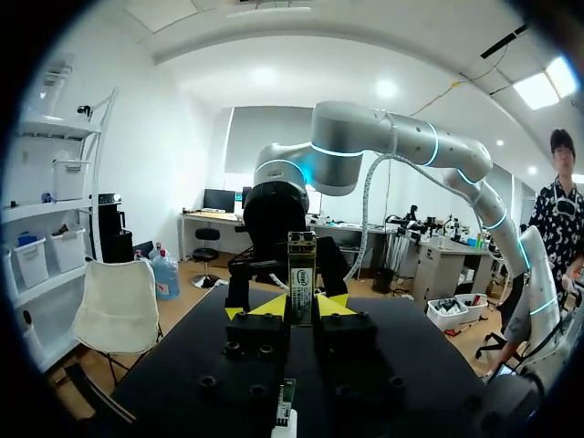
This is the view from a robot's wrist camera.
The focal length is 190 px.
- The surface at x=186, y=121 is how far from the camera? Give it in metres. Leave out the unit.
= 2.131
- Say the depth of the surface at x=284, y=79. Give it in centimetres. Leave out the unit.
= 194.4
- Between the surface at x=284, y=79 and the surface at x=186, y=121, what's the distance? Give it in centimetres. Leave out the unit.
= 149.6
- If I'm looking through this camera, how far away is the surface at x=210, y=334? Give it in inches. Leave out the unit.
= 13.7
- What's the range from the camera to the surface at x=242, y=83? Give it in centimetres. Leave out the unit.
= 200.5
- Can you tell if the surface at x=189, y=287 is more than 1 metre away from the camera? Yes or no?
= yes
